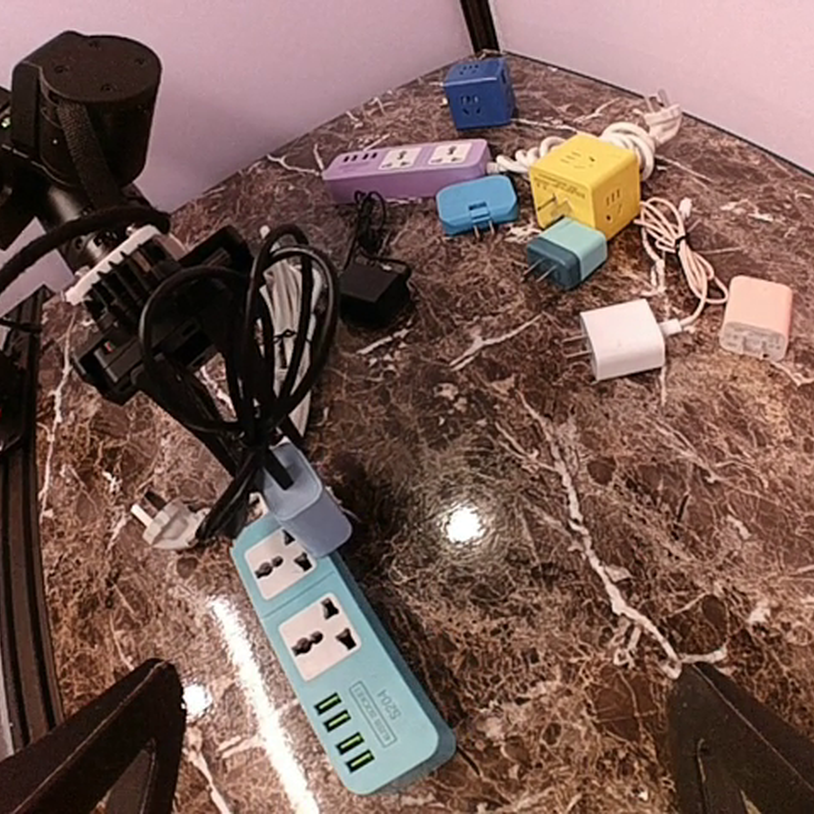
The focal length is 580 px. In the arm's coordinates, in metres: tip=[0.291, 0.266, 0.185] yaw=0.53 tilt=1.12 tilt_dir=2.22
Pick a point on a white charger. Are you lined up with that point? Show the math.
White charger: pixel (628, 336)
Where the gripper would land if lowered vertically: (527, 755)
Error right in the image ≈ 0.081 m
Error up in the image ≈ 0.211 m
Image right, in the arm's axes = (cos(yaw), sin(yaw)) = (cos(0.53), sin(0.53)) = (0.863, 0.506)
Image up, in the arm's axes = (-sin(yaw), cos(yaw)) = (-0.506, 0.863)
Move = error right × image right + error up × image up = 0.081 × (0.863, 0.506) + 0.211 × (-0.506, 0.863) = (-0.037, 0.223) m
Goal = tip + move = (0.291, 0.266) + (-0.037, 0.223) = (0.254, 0.489) m
Length of the move = √((-0.037)² + 0.223²) = 0.226 m
Lined up (within 0.02 m)? 0.226 ≥ 0.02, so no
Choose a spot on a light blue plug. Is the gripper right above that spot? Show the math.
Light blue plug: pixel (299, 499)
Where the gripper would land if lowered vertically: (527, 755)
Error right in the image ≈ -0.087 m
Error up in the image ≈ 0.109 m
Image right, in the arm's axes = (cos(yaw), sin(yaw)) = (cos(0.53), sin(0.53)) = (0.863, 0.506)
Image up, in the arm's axes = (-sin(yaw), cos(yaw)) = (-0.506, 0.863)
Move = error right × image right + error up × image up = -0.087 × (0.863, 0.506) + 0.109 × (-0.506, 0.863) = (-0.130, 0.050) m
Goal = tip + move = (0.291, 0.266) + (-0.130, 0.050) = (0.161, 0.316) m
Length of the move = √((-0.130)² + 0.050²) = 0.139 m
Lined up (within 0.02 m)? 0.139 ≥ 0.02, so no
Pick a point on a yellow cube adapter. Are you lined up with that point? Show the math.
Yellow cube adapter: pixel (587, 178)
Where the gripper would land if lowered vertically: (527, 755)
Error right in the image ≈ 0.084 m
Error up in the image ≈ 0.330 m
Image right, in the arm's axes = (cos(yaw), sin(yaw)) = (cos(0.53), sin(0.53)) = (0.863, 0.506)
Image up, in the arm's axes = (-sin(yaw), cos(yaw)) = (-0.506, 0.863)
Move = error right × image right + error up × image up = 0.084 × (0.863, 0.506) + 0.330 × (-0.506, 0.863) = (-0.094, 0.327) m
Goal = tip + move = (0.291, 0.266) + (-0.094, 0.327) = (0.197, 0.593) m
Length of the move = √((-0.094)² + 0.327²) = 0.340 m
Lined up (within 0.02 m)? 0.340 ≥ 0.02, so no
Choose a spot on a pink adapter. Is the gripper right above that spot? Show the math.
Pink adapter: pixel (757, 312)
Where the gripper would land if lowered vertically: (527, 755)
Error right in the image ≈ 0.163 m
Error up in the image ≈ 0.214 m
Image right, in the arm's axes = (cos(yaw), sin(yaw)) = (cos(0.53), sin(0.53)) = (0.863, 0.506)
Image up, in the arm's axes = (-sin(yaw), cos(yaw)) = (-0.506, 0.863)
Move = error right × image right + error up × image up = 0.163 × (0.863, 0.506) + 0.214 × (-0.506, 0.863) = (0.032, 0.267) m
Goal = tip + move = (0.291, 0.266) + (0.032, 0.267) = (0.323, 0.533) m
Length of the move = √(0.032² + 0.267²) = 0.269 m
Lined up (within 0.02 m)? 0.269 ≥ 0.02, so no
